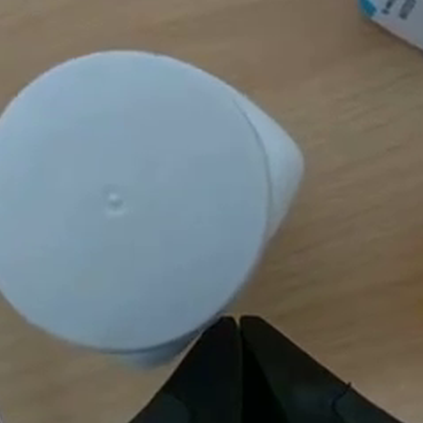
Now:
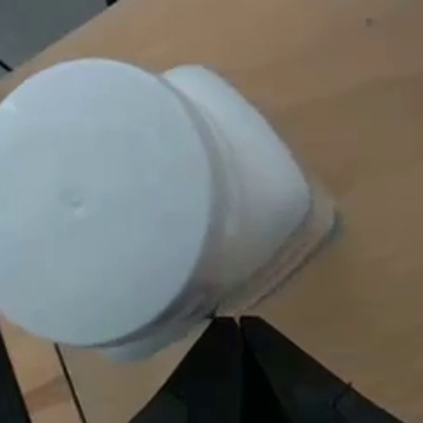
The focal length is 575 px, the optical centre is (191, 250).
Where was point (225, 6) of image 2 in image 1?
out of view
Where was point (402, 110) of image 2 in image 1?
[294, 29]
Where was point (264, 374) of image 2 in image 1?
on the gripper
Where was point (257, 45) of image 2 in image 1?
out of view
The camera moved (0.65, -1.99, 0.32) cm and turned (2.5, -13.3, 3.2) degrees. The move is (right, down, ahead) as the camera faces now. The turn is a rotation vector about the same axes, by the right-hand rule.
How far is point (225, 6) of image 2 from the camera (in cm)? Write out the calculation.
Match in image 1: out of view, so can't triangulate
Depth by eye ~ 15.8 cm
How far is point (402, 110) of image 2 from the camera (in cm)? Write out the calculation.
Match in image 1: (294, 29)
Lens distortion: small
Corrected for the turn = (294, 29) rotated by (-2.5, 13.3, -3.2) degrees = (424, 34)
Disparity in y = 34 - 110 = -76 px
Pixels from centre = 34 - 250 = -216 px
Depth = (focal length * move down - pixels from centre * move ahead) / disparity = (575 * (-1.99) - (-216) * 0.32) / (-76) = (-1144.25 - (-69.12)) / (-76) = -1075.13 / (-76) = 14.1 cm
